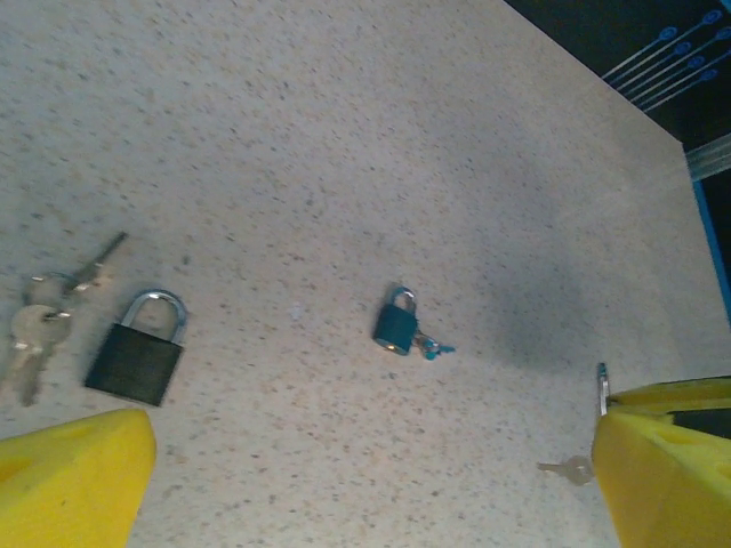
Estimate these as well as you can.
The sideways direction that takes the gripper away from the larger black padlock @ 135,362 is right.
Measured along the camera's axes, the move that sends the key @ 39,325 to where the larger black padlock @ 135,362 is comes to 3.5 cm right, 1.6 cm down and 0.9 cm forward.
